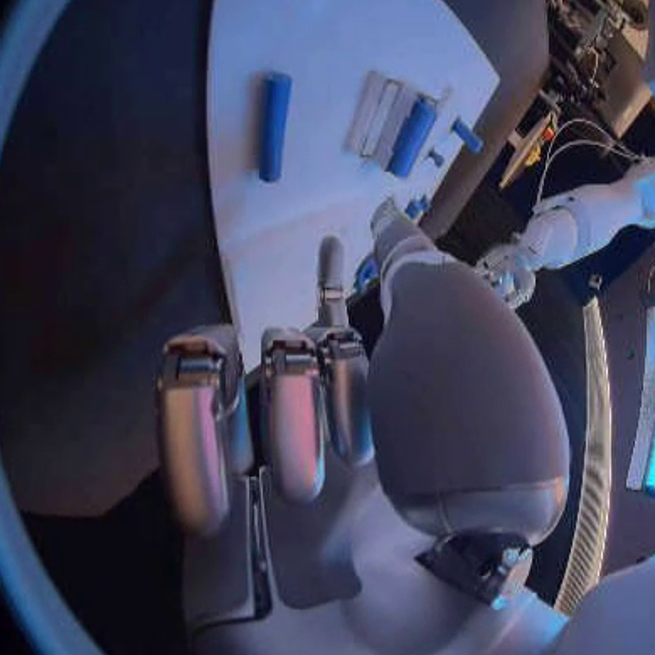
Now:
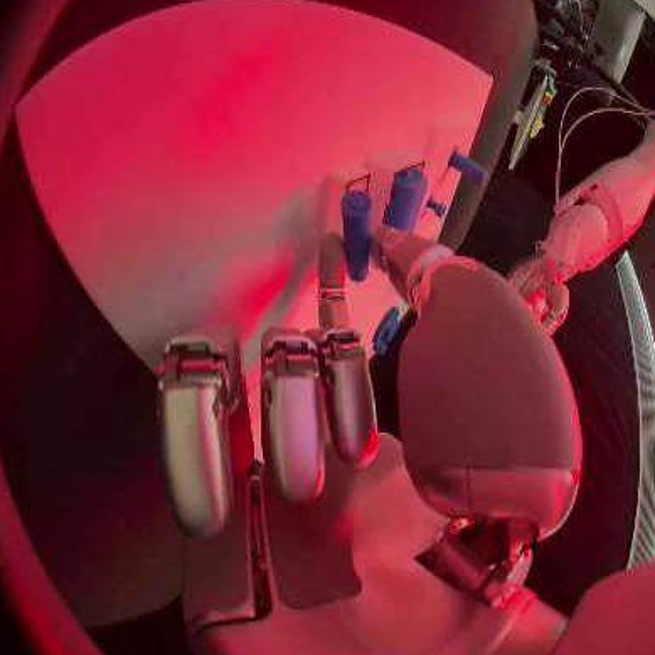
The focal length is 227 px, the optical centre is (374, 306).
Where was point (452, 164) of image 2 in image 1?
[455, 129]
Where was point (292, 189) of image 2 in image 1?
[350, 64]
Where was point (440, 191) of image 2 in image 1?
[442, 146]
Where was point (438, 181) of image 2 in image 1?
[441, 137]
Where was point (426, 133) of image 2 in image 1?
[440, 89]
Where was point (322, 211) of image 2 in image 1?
[360, 96]
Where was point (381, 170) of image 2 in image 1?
[408, 86]
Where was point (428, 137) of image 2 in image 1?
[441, 93]
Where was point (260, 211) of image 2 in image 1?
[327, 63]
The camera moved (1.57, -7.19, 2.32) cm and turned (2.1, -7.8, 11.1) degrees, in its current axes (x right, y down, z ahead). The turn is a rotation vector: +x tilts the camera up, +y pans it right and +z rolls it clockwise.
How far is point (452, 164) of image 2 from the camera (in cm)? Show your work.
Match in image 1: (455, 129)
Lens distortion: too large to triangulate
Depth by eye: about 21.9 cm
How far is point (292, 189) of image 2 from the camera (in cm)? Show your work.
Match in image 1: (350, 64)
Lens distortion: too large to triangulate
Depth by eye: about 9.7 cm
